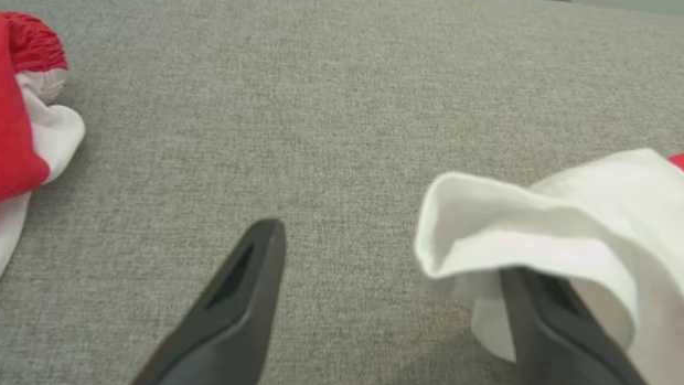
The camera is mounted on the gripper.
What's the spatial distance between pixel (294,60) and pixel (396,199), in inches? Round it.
~4 in.

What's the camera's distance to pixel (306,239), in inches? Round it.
~7 in.

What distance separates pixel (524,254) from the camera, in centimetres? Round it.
~9 cm.

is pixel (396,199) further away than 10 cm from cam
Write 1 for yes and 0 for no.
1

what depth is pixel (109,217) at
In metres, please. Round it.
~0.18 m.

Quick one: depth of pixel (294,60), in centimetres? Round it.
~26 cm.

